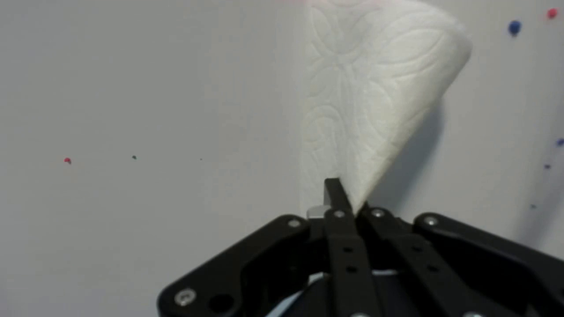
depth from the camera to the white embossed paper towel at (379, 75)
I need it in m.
0.140

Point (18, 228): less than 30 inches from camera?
yes

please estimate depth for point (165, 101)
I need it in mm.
232

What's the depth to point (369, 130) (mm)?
141

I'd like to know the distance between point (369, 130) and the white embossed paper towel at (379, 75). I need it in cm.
2.4

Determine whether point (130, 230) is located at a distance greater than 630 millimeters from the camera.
no

